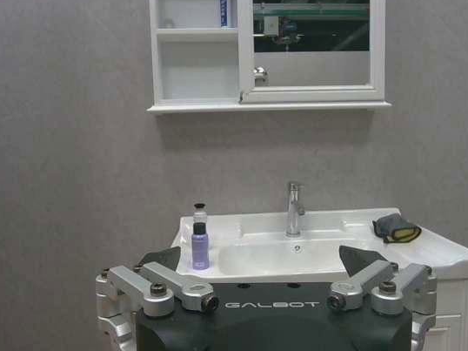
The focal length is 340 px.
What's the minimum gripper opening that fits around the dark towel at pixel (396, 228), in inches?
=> Around 5.8 inches, I'd say.
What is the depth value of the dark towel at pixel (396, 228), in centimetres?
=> Roughly 108.5 centimetres.
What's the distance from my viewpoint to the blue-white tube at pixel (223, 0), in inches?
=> Its depth is about 44.5 inches.
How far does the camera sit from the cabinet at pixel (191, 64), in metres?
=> Roughly 1.174 metres.
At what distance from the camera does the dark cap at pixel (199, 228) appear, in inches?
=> Depth: 34.8 inches.
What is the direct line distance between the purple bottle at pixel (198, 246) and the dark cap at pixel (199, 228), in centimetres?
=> approx 4.7 centimetres
